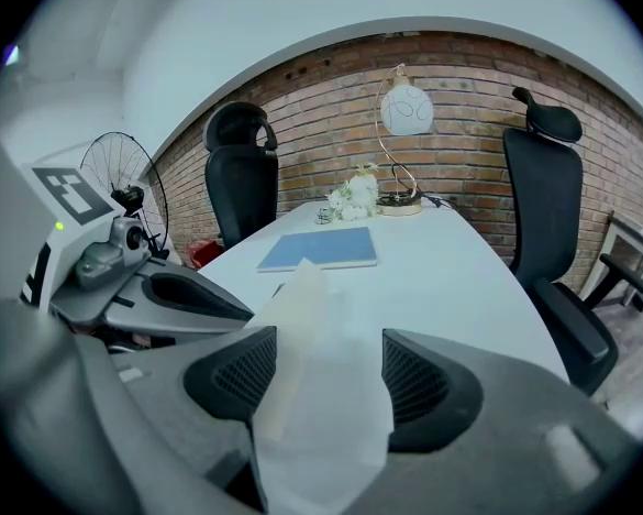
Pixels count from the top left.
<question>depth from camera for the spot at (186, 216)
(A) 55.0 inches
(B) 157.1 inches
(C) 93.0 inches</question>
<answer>A</answer>
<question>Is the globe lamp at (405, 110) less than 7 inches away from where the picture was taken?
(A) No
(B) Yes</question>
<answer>A</answer>
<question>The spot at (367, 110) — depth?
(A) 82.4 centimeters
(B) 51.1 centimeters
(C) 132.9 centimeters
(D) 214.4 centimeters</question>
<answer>B</answer>
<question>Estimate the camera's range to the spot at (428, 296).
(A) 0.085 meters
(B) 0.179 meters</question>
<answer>B</answer>
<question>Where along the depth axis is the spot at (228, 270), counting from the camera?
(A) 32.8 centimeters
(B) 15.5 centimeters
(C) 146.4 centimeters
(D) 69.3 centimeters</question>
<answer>A</answer>
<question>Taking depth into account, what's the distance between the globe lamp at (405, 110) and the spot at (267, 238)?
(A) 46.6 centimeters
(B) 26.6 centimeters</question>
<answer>A</answer>
